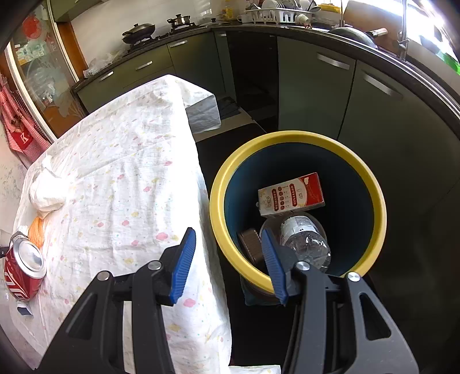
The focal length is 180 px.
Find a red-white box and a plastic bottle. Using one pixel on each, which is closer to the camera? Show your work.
Red-white box: pixel (290, 194), depth ≈ 28.6 cm
Plastic bottle: pixel (305, 239), depth ≈ 18.6 cm
Compare the depths: 18.6 < 28.6
Closer to the camera: plastic bottle
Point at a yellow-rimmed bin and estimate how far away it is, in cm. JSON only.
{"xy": [287, 138], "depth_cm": 25.8}
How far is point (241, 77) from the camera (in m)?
1.078
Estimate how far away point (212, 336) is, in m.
0.109
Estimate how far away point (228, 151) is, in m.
1.186
